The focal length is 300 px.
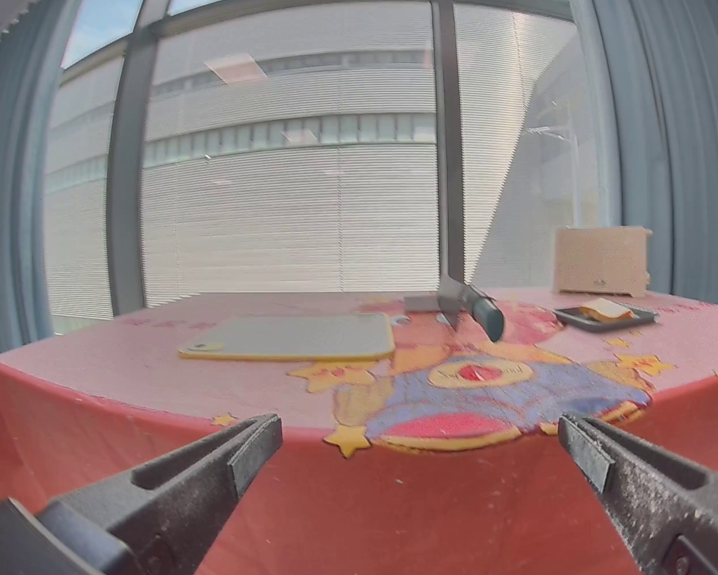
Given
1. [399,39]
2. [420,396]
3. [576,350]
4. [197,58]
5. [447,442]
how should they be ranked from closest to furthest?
[447,442] < [420,396] < [576,350] < [399,39] < [197,58]

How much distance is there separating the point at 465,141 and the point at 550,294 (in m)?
0.675

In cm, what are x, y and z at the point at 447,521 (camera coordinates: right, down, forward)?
(5.6, 16.6, 17.4)

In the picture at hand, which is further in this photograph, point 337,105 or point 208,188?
point 208,188

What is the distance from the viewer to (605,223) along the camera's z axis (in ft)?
2.686

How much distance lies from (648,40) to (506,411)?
5.167 ft

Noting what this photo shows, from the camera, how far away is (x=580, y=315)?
0.390 metres

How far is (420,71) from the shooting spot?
0.978 metres

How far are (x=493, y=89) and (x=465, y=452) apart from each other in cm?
122.5

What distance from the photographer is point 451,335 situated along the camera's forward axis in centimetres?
37.6

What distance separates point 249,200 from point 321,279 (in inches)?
16.93

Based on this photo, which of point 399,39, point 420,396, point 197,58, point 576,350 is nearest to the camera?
point 420,396

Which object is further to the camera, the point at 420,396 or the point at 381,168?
the point at 381,168

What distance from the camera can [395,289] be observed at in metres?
1.135

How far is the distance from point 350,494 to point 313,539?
0.198ft

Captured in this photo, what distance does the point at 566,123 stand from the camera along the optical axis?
901mm

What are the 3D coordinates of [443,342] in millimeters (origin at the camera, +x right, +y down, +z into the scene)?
(100, 67, 350)

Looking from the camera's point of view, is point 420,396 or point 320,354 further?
point 320,354

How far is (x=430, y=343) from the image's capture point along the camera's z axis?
0.349 meters

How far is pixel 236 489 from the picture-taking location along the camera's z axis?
7.8 centimetres

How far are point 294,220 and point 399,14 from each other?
955 mm

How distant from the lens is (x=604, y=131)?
29.85 inches

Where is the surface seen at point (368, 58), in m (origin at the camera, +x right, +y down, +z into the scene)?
(0.006, -0.892, 1.001)
